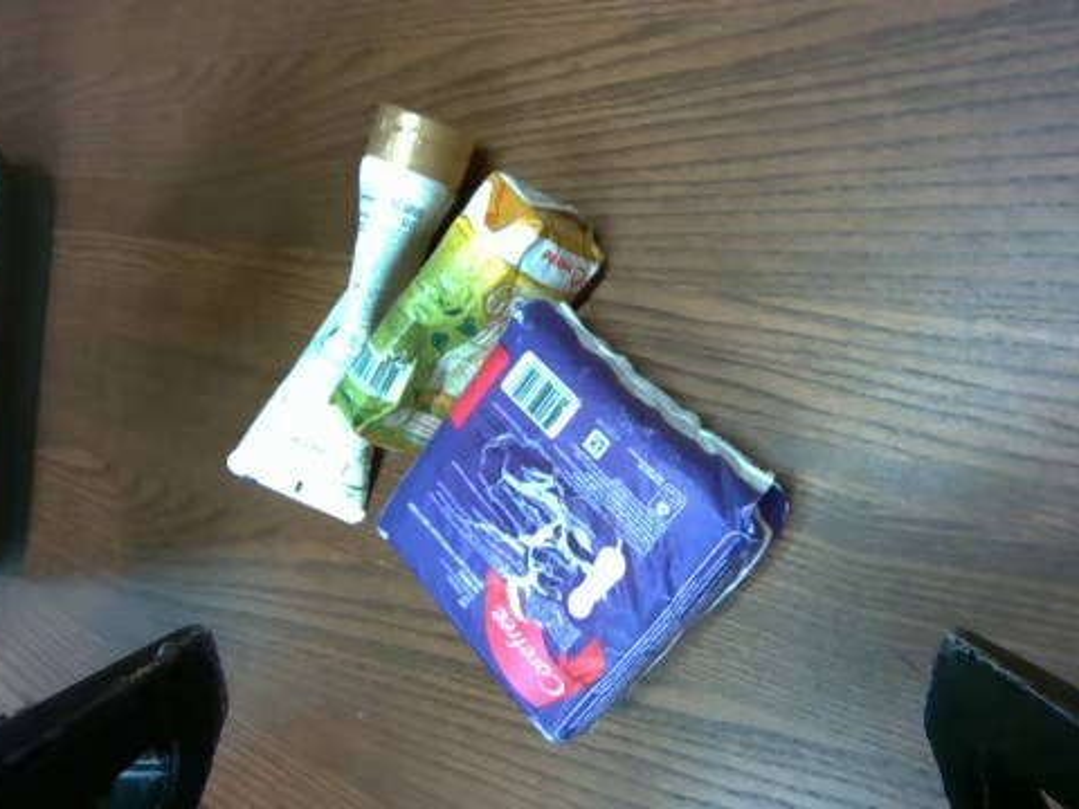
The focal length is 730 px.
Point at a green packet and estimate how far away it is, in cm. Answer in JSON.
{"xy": [515, 255], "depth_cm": 29.7}
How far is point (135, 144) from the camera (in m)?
0.526
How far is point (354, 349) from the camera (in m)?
0.346
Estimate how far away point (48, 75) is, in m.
0.593
